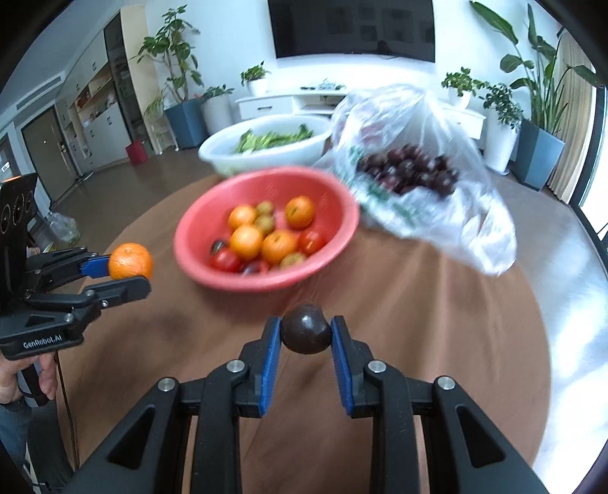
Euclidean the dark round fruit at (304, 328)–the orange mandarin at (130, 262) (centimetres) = 13.4
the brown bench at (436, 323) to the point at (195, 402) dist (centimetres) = 20.1
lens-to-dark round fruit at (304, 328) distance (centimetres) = 10.9
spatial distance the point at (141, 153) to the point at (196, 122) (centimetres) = 97.6
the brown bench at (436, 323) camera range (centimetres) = 18.5
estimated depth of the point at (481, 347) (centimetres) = 16.4
